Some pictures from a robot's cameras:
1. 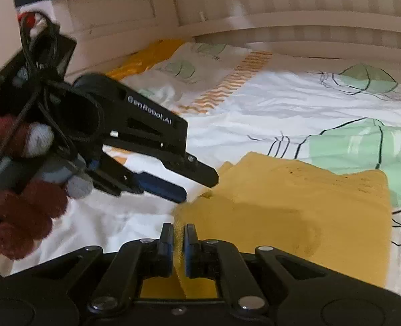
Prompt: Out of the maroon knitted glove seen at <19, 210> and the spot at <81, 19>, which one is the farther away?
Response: The spot at <81, 19>

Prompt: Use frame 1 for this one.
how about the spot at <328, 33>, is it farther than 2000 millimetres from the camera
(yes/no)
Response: No

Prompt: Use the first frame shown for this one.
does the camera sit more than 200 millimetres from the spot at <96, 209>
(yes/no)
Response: Yes

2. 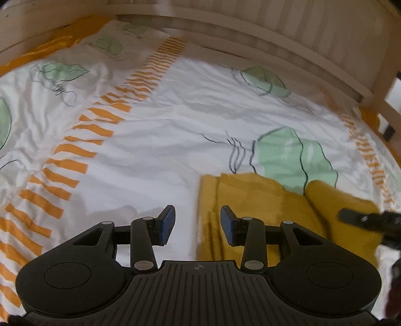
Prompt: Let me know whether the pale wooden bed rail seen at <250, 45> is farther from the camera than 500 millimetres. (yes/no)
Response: Yes

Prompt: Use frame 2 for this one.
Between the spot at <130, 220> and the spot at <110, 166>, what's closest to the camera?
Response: The spot at <130, 220>

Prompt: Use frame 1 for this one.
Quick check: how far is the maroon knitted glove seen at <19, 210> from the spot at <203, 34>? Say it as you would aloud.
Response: One thousand two hundred sixty-five millimetres

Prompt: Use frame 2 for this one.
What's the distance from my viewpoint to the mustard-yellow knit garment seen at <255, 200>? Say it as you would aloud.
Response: Two hundred seventy-one millimetres

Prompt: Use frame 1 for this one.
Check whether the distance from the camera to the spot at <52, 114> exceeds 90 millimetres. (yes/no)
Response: Yes

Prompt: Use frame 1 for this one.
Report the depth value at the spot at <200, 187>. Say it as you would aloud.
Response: Three hundred thirteen millimetres

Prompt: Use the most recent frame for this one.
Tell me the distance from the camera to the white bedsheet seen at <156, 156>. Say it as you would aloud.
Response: Two hundred ninety-one millimetres

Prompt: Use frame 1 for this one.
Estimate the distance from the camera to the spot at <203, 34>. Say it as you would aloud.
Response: One thousand one hundred sixty-six millimetres

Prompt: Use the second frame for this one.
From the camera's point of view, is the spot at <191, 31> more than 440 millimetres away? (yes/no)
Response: Yes

